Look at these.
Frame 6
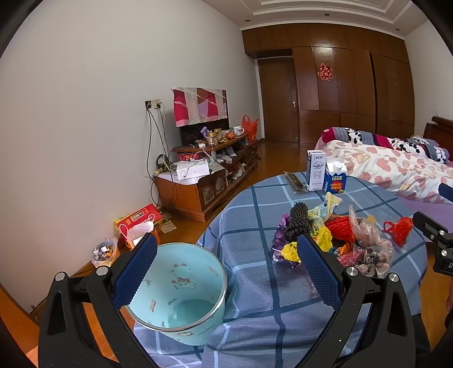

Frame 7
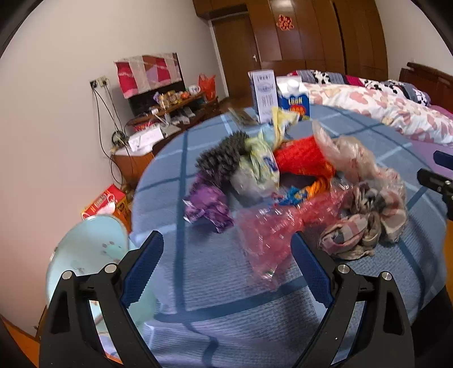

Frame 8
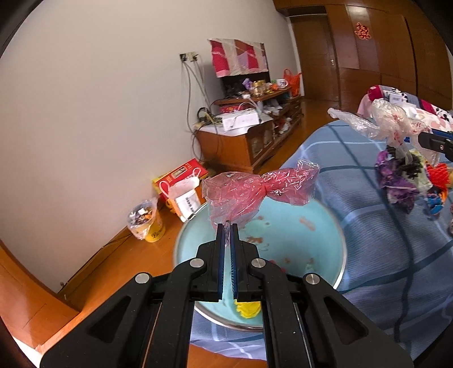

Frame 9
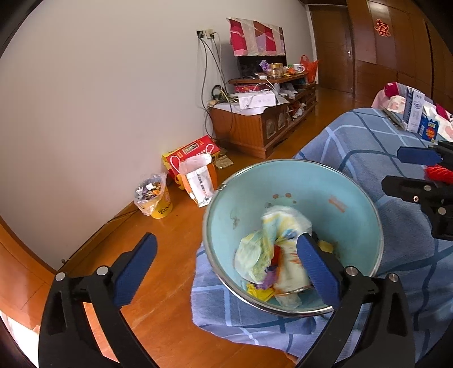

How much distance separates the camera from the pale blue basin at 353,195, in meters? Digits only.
0.20
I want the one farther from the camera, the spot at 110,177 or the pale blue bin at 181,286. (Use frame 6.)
spot at 110,177
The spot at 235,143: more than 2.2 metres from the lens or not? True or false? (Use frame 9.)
False.
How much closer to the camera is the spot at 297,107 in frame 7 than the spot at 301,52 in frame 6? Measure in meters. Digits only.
2.06
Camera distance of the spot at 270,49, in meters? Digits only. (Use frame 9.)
1.31
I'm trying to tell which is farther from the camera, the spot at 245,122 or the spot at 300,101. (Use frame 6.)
spot at 300,101
